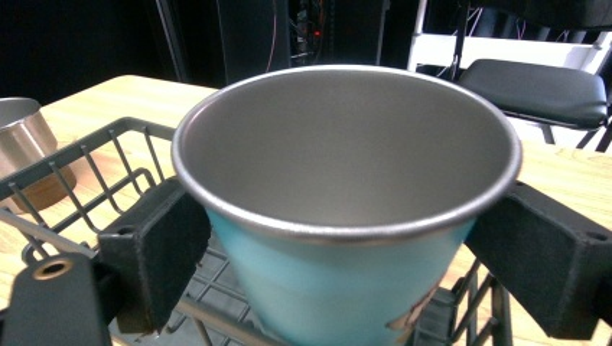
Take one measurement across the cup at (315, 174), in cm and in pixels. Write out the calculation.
Actual size ≈ 6.9 cm
Edges: (205, 100), (446, 264)
Size in pixels = √((446 - 205)² + (264 - 100)²) = 292 px
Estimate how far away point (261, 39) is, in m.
1.40
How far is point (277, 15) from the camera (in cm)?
135.4
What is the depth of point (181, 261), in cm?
7.6
